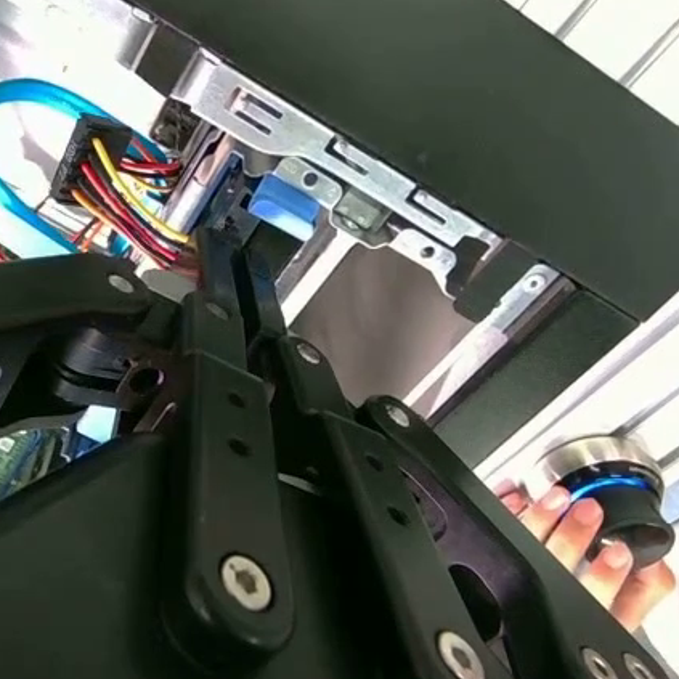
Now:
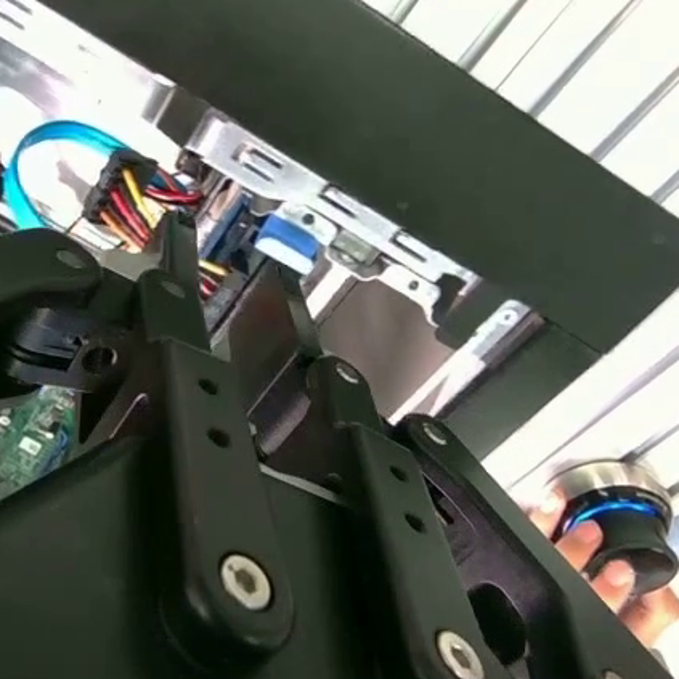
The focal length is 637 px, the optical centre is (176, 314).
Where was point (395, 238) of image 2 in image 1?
[412, 197]
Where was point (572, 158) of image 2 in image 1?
[616, 97]
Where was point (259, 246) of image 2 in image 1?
[252, 211]
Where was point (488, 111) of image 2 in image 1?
[523, 44]
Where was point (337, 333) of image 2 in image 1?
[326, 312]
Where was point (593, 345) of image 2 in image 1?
[630, 313]
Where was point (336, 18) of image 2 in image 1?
out of view
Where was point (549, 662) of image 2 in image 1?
on the gripper
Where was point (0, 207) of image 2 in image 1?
out of view
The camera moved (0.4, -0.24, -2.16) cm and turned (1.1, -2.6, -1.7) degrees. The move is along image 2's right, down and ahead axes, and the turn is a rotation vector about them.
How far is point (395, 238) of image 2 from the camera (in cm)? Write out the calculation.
In image 1: (412, 197)
Lens distortion: small
With the camera's turn undone = (412, 197) rotated by (-1.1, 2.6, 1.7) degrees = (448, 215)
Shift in x = 448 - 395 = 53 px
Pixels from centre = 448 - 176 = 272 px
Depth = (focal length × move right - pixels from centre × move ahead) / shift = (637 × 0.4 - 272 × (-2.16)) / 53 = (254.8 - (-587.52)) / 53 = 842.32 / 53 = 15.9 cm
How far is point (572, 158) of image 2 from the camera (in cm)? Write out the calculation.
In image 1: (616, 97)
Lens distortion: small
With the camera's turn undone = (616, 97) rotated by (-1.1, 2.6, 1.7) degrees = (663, 117)
Shift in x = 663 - 572 = 91 px
Pixels from centre = 663 - 176 = 487 px
Depth = (focal length × move right - pixels from centre × move ahead) / shift = (637 × 0.4 - 487 × (-2.16)) / 91 = (254.8 - (-1051.92)) / 91 = 1306.72 / 91 = 14.4 cm
